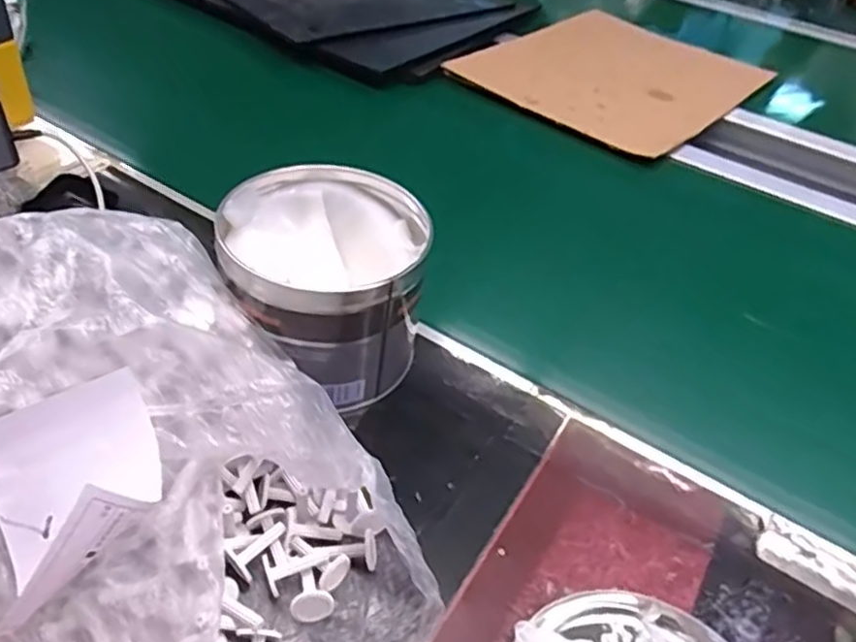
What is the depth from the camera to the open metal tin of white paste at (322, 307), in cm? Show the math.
Opposite edges: (346, 166), (346, 419)
Actual size across the line of sight ≈ 16.2 cm
Size in the image = 419 - 166 = 253 px
Focal length ≈ 700 px
Depth = focal length × actual size / size in the image = 700 × 16.2 / 253 = 44.8 cm
